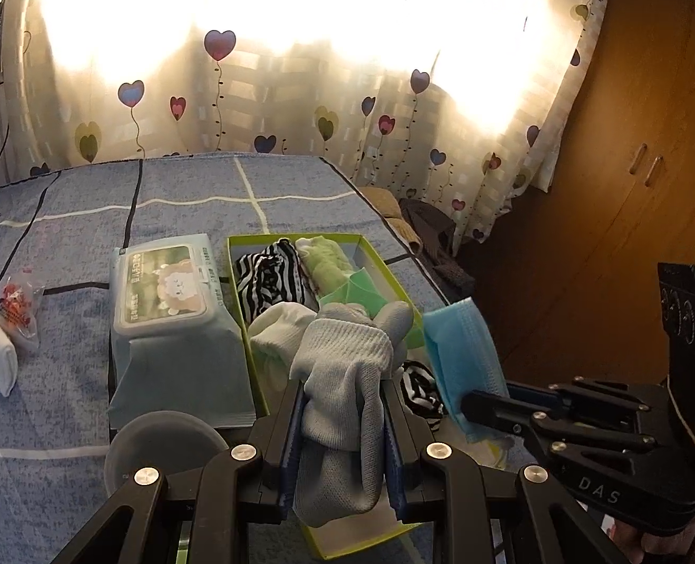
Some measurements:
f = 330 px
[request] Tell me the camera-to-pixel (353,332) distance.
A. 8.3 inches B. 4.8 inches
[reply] B
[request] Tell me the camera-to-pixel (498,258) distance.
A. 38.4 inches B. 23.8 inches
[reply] A
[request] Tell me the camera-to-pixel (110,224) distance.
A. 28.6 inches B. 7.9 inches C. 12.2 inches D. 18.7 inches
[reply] C
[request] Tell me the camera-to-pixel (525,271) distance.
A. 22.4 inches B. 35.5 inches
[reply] B
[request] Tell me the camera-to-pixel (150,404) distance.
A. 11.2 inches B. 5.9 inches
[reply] B
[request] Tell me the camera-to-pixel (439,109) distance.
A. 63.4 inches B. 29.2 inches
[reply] B
